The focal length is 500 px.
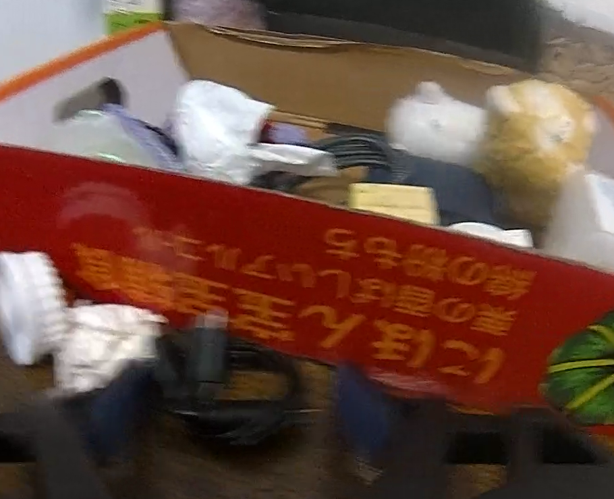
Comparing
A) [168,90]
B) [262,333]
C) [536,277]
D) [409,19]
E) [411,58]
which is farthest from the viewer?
[409,19]

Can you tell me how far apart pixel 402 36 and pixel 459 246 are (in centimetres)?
36.9

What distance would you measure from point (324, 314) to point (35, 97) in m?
0.196

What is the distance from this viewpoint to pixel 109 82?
290 millimetres

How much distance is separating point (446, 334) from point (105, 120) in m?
0.172

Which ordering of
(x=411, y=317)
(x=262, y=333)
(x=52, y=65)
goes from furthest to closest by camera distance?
(x=52, y=65)
(x=262, y=333)
(x=411, y=317)

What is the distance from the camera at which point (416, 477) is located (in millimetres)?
68

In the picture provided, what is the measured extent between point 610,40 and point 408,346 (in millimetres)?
390

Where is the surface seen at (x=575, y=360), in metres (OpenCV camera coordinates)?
(0.088, 0.035, 0.143)

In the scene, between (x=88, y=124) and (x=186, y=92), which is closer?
(x=88, y=124)

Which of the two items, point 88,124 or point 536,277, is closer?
point 536,277

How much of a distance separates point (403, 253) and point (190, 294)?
0.251 feet

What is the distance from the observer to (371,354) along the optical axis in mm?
165

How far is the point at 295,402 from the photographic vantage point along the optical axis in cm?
15.4

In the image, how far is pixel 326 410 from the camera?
16.5 cm

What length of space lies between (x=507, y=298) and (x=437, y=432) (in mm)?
68

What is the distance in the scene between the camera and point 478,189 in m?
0.247

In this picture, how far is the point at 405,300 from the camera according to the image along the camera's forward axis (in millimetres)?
147

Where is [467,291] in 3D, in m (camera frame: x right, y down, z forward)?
(0.047, 0.012, 0.139)

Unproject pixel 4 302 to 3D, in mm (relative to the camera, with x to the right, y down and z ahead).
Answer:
(-104, 18, 150)

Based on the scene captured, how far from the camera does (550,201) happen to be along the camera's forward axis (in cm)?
21.7

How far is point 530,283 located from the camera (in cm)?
13.2

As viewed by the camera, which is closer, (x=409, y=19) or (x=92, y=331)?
(x=92, y=331)
